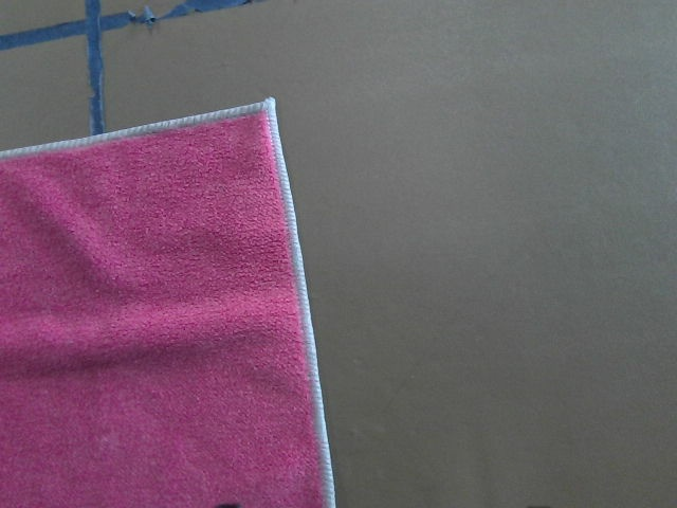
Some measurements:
Q: How far does the camera sit from the point at column 117, row 256?
A: Roughly 274 mm
Q: Tell me if the point at column 227, row 32 is nearer to the camera than 100 mm. Write 1 for yes and 0 for no.
A: 0
Q: Determine whether the point at column 502, row 183 is positioned at a distance of less than 500 mm from the camera. Write 1 for yes and 0 for no.
A: 1
Q: Depth estimate for the point at column 538, row 451, please.
A: Roughly 241 mm
Q: Looking at this photo, what's the depth of the point at column 112, row 441?
A: Roughly 258 mm
Q: Looking at this photo, what's the depth of the point at column 435, row 467?
A: Roughly 245 mm
